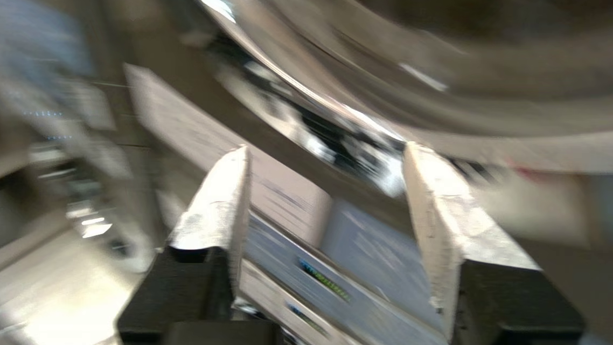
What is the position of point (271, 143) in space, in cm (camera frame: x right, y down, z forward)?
(-3.2, -2.7, 32.1)

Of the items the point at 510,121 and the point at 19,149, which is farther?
the point at 19,149

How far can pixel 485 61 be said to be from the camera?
22.1 centimetres

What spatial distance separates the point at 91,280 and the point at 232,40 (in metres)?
1.45

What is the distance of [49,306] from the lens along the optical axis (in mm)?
1307

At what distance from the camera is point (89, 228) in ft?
3.39

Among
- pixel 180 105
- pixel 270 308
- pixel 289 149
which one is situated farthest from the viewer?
pixel 270 308

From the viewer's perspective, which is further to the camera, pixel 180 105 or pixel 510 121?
pixel 180 105

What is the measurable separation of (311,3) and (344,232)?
0.20 metres

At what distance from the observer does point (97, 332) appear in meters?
1.27

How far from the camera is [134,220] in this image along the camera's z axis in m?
0.79

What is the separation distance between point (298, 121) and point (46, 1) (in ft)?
1.34

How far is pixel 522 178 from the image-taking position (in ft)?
0.73

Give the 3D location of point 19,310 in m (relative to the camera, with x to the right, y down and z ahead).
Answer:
(-1.077, 0.516, 1.288)

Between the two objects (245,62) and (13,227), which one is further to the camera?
(13,227)

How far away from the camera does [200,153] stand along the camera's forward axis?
0.40 metres

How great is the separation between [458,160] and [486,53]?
7.1cm

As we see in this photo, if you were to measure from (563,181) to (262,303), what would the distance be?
44.4cm

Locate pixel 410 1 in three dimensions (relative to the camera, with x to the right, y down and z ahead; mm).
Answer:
(68, -112, 227)

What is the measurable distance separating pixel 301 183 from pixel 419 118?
0.12 metres

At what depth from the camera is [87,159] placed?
27.67 inches

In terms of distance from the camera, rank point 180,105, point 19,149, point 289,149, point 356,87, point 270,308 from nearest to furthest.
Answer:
point 356,87 < point 289,149 < point 180,105 < point 270,308 < point 19,149

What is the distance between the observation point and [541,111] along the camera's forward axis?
21.1 cm
